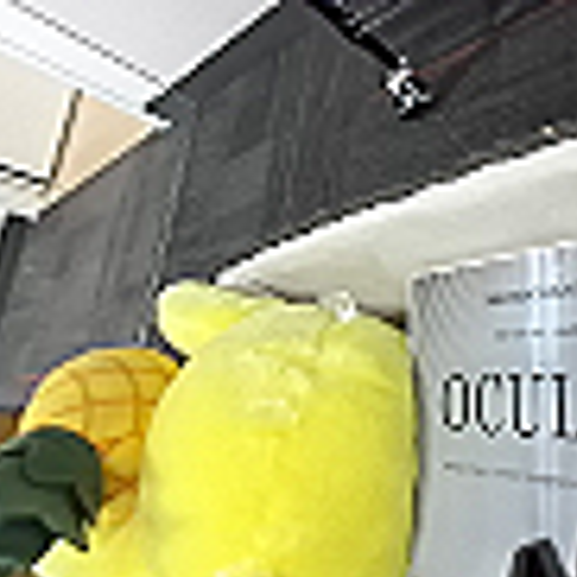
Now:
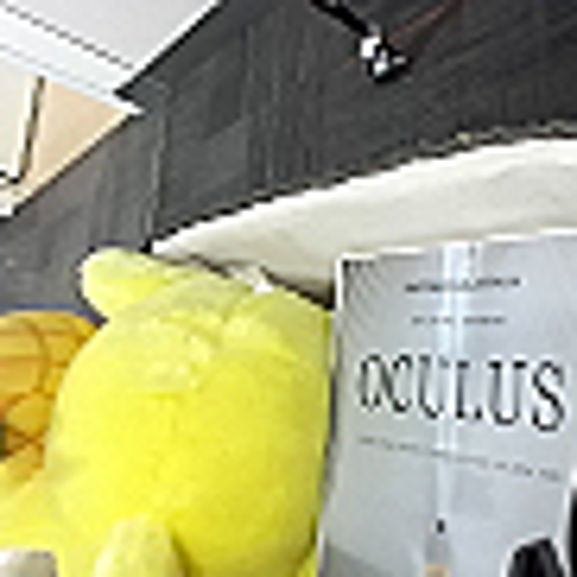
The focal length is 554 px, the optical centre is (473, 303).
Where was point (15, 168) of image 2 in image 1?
[47, 172]
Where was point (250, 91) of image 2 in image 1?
[275, 115]
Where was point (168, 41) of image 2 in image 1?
[198, 58]
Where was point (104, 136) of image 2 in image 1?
[130, 148]
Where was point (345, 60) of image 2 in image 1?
[372, 91]
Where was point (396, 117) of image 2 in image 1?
[420, 154]
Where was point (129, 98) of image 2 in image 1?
[156, 111]
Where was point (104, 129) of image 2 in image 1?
[130, 142]
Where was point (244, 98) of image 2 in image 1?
[268, 121]
